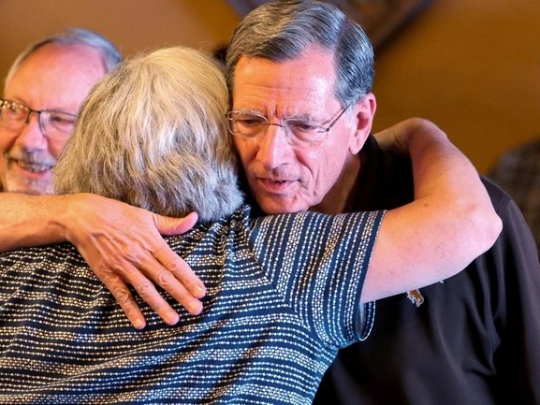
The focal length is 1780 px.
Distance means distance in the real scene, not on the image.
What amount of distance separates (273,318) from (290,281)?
0.26 feet

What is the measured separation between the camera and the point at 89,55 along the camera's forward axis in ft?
16.5

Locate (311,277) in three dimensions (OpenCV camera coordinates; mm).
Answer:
(70, 127, 3015)

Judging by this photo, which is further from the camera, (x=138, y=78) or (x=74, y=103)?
(x=74, y=103)

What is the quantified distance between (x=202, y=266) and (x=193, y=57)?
611 millimetres

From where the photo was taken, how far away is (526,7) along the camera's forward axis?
17.4 ft

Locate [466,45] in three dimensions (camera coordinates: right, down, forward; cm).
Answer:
(61, -48, 549)

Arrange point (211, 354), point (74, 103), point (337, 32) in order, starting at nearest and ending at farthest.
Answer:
point (211, 354)
point (337, 32)
point (74, 103)

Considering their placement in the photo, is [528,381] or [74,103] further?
[74,103]

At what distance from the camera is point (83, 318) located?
3.07 m

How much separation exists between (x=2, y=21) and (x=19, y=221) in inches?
143

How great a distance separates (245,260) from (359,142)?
81cm

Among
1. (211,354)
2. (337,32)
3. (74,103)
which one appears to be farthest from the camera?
(74,103)

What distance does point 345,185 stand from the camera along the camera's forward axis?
3901 millimetres

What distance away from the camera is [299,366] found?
3.05 metres

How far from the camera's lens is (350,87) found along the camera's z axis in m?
3.63

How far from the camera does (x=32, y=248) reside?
337cm

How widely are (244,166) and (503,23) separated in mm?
2062

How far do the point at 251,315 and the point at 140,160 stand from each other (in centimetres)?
42

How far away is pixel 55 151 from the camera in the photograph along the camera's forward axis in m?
4.93

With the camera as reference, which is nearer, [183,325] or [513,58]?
[183,325]

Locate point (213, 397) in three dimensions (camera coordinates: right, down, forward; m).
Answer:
(-0.10, 0.33, 3.01)

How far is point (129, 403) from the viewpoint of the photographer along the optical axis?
2985 mm
